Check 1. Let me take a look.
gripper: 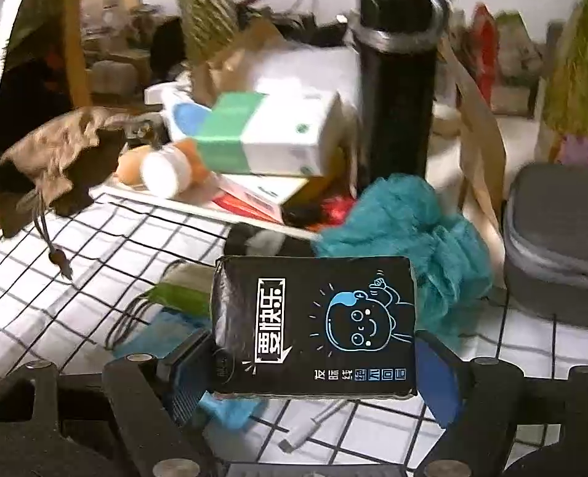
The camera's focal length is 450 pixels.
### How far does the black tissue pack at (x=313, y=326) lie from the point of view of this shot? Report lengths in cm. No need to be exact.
13 centimetres

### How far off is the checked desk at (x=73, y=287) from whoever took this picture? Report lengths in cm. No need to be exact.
42 centimetres

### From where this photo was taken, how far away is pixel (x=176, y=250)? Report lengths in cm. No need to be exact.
45 centimetres

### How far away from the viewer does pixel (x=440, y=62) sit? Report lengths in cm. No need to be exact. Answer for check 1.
34 centimetres

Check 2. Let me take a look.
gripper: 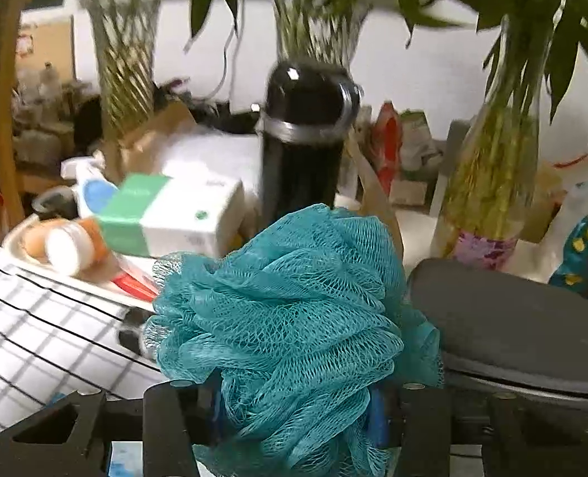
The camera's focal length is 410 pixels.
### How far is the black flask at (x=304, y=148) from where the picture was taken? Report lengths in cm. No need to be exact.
30 centimetres

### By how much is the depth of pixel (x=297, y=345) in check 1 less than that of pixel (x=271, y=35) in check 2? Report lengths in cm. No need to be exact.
81 centimetres

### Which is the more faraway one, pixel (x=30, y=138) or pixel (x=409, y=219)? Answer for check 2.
pixel (x=30, y=138)

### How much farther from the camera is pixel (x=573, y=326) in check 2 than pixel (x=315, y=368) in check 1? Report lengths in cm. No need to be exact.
18 centimetres

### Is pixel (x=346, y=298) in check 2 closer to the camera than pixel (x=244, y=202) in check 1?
yes

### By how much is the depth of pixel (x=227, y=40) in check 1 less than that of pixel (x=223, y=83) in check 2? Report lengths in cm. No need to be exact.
46 centimetres

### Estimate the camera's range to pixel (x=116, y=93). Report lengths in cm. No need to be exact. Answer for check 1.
93 centimetres

